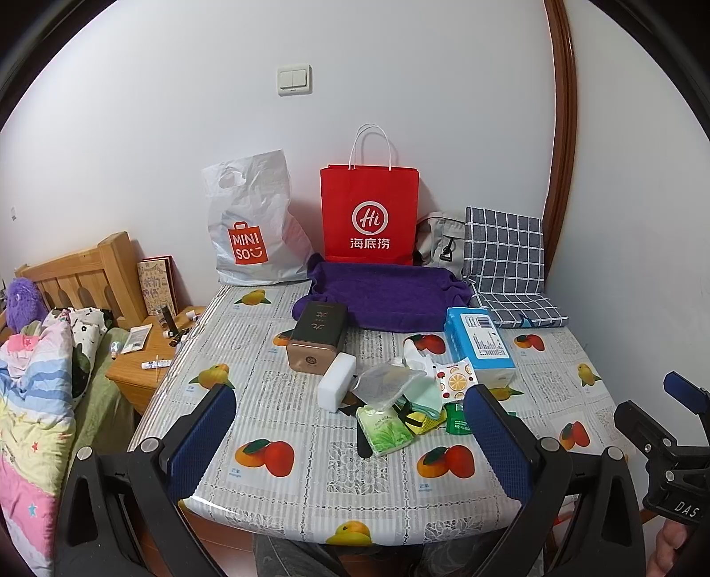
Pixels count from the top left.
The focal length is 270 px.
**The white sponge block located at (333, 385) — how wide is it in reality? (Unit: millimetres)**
39 mm

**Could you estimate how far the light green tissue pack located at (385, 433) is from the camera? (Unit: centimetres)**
32.4 cm

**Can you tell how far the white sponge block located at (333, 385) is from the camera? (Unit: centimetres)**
36.3 cm

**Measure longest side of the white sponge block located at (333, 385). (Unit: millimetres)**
90 mm

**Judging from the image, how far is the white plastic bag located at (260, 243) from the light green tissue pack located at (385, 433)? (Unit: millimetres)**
458 mm

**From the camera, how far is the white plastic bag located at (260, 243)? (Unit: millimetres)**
564 mm

